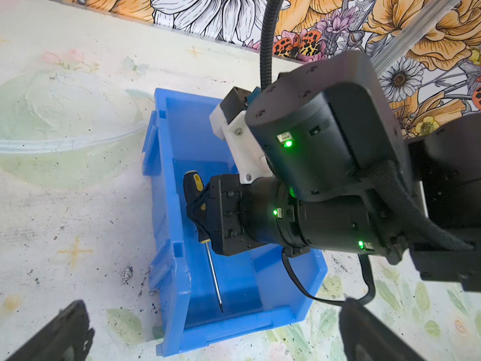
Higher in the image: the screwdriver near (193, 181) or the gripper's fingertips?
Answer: The screwdriver near (193, 181)
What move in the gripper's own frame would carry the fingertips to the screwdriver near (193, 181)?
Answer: Left: 2.5 cm / down: 6.1 cm / forward: 20.7 cm
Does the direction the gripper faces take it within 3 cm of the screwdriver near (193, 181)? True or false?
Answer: False
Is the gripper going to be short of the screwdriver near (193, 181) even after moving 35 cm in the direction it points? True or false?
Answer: False
